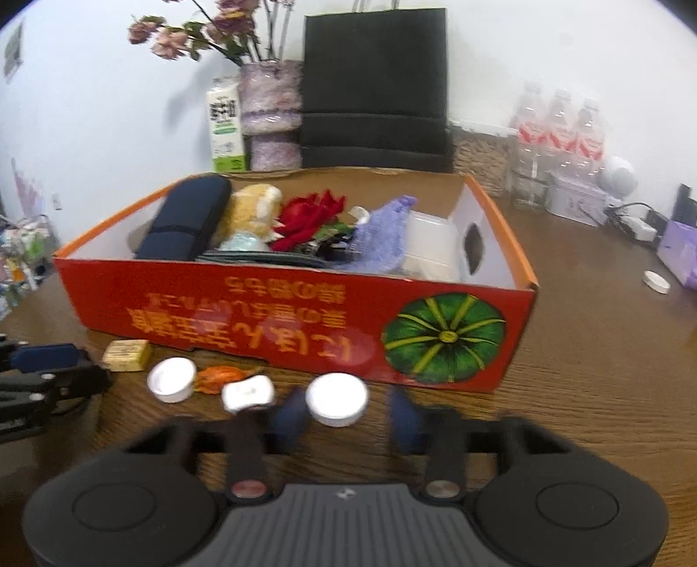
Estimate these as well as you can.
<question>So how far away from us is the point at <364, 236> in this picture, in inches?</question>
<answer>9.7in</answer>
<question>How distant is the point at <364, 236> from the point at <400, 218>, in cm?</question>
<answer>3.5cm</answer>
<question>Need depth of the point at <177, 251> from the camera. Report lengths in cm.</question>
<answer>22.8cm</answer>
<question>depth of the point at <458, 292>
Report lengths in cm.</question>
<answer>13.5cm</answer>
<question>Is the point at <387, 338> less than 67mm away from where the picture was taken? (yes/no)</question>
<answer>no</answer>
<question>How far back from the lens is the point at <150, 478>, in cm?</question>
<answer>4.9cm</answer>
